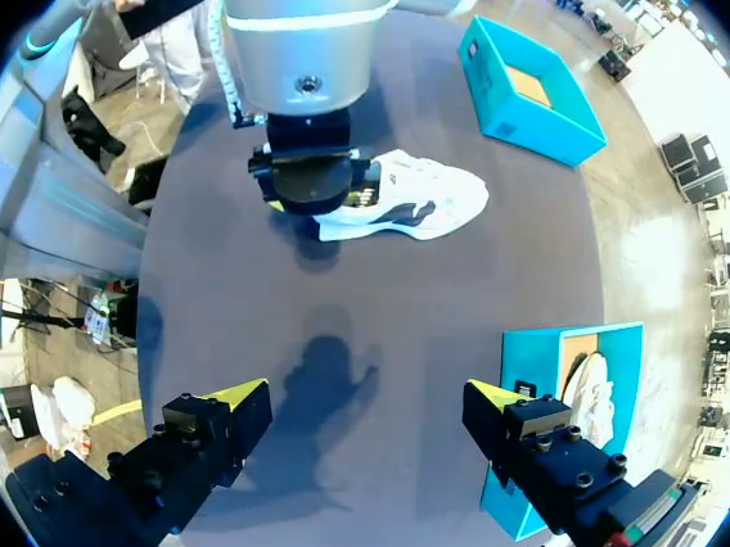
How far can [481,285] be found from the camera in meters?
0.425

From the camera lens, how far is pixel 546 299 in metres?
0.437

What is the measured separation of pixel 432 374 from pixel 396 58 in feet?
2.289

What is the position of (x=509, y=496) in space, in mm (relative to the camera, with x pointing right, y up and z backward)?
(238, -363, -281)

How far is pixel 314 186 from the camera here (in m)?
0.211

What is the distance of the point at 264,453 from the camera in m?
0.339

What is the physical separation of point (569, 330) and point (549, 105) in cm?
68.9

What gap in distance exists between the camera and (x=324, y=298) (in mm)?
394

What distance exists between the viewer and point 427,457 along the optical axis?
0.365 m

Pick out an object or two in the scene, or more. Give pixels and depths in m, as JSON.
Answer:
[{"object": "white shoe", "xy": [410, 200], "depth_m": 0.344}, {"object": "dark table", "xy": [364, 292], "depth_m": 0.402}]

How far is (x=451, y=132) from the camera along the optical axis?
476 millimetres

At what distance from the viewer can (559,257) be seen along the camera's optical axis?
0.458 metres

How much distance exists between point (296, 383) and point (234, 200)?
30.9cm

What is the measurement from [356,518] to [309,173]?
52.6 cm

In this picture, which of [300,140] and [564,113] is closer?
[300,140]

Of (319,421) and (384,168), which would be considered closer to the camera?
(384,168)

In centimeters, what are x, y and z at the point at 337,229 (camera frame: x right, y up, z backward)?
(-4.1, 6.6, -40.0)
